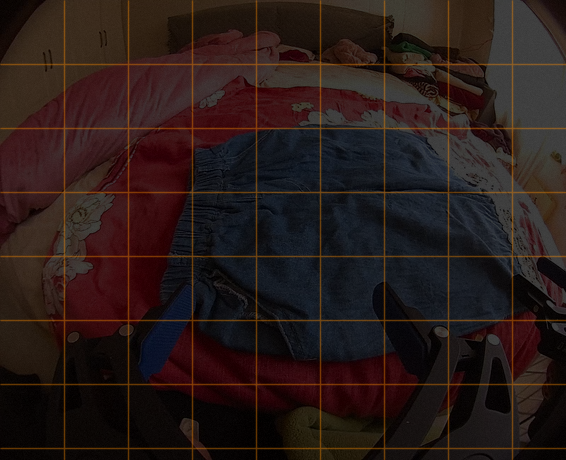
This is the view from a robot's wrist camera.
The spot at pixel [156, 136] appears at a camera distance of 31.6 cm.
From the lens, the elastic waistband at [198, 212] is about 19.5 cm away.
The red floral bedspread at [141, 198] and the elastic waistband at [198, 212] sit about 11.0 cm from each other.
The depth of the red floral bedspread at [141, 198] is 23.4 cm.
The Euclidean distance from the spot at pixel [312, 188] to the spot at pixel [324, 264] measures 10.0 cm.
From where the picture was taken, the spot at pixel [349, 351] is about 12.9 cm away.
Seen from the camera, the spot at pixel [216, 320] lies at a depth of 13.6 cm.
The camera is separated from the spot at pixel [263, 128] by 33.7 cm.
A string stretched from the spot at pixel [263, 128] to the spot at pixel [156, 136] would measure 19.2 cm.
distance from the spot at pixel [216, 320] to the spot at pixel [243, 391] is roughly 5.6 cm
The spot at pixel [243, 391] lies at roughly 11.9 cm from the camera.
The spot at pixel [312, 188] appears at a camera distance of 23.9 cm.
